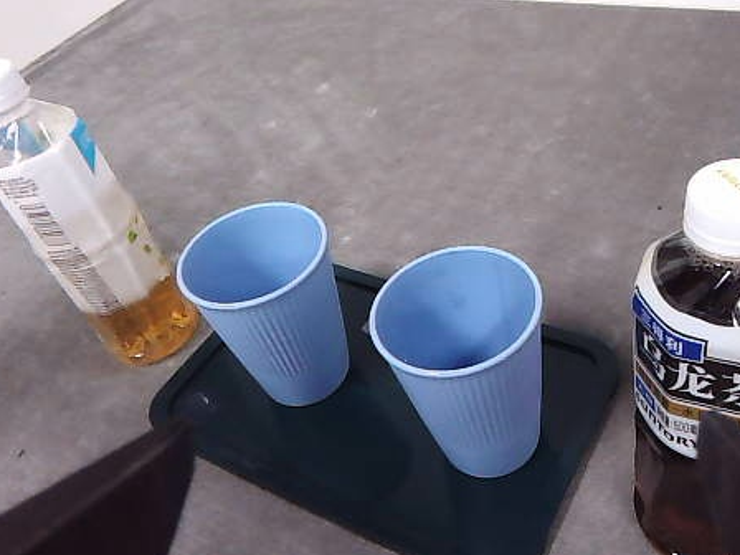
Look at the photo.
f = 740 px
What's the range from the camera to the dark bottle near (x=724, y=364)?
Answer:
About 0.228 meters
What's the range from the camera to the spot at pixel (x=717, y=227)?
Answer:
About 0.214 meters
What's the range from the camera to the spot at pixel (x=61, y=185)?
Answer:
About 0.426 meters
What's the range from the camera to the spot at pixel (x=560, y=501)?
Answer:
About 0.376 meters
